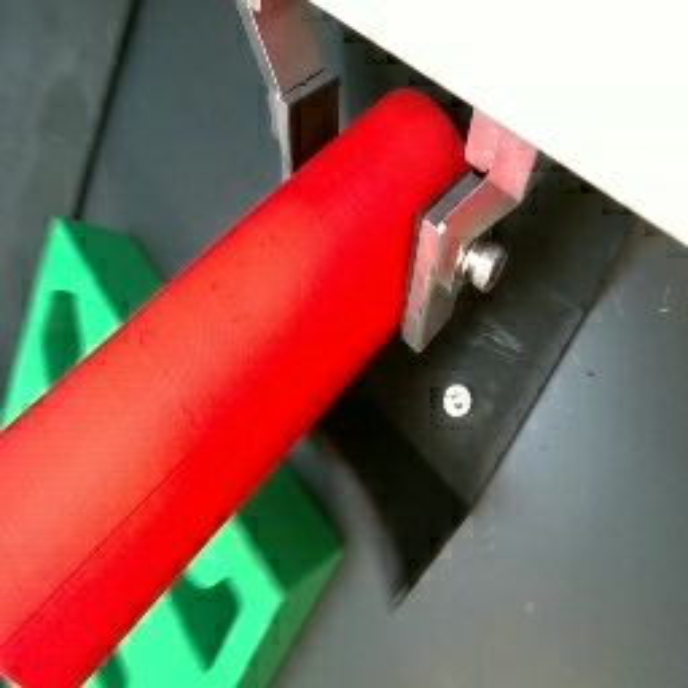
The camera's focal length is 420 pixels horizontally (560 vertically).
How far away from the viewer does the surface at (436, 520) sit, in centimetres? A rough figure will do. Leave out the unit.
15
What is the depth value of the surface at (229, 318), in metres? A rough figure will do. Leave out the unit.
0.11
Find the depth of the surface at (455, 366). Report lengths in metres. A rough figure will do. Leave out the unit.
0.17
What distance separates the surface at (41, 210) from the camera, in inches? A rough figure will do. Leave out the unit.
13
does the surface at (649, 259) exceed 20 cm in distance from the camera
No
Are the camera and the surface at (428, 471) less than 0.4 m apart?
Yes
